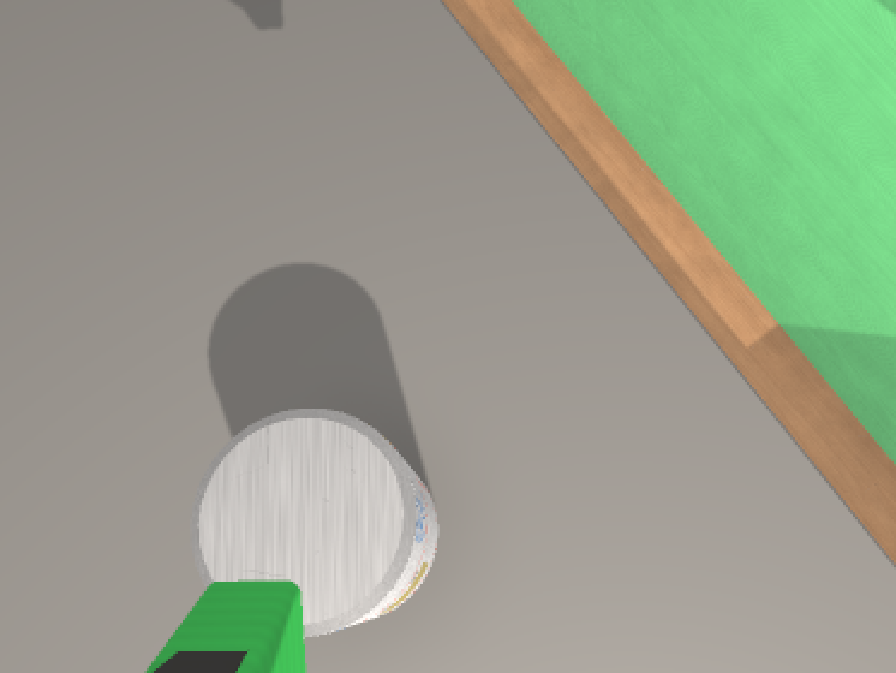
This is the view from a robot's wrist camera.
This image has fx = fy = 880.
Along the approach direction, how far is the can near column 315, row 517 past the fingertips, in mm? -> 182
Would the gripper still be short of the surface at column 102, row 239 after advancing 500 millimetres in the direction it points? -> no
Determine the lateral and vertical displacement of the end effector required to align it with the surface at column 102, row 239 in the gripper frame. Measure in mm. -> left: 213 / up: 18
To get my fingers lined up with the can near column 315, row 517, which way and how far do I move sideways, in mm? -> left: 77
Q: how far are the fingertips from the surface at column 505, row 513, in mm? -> 303
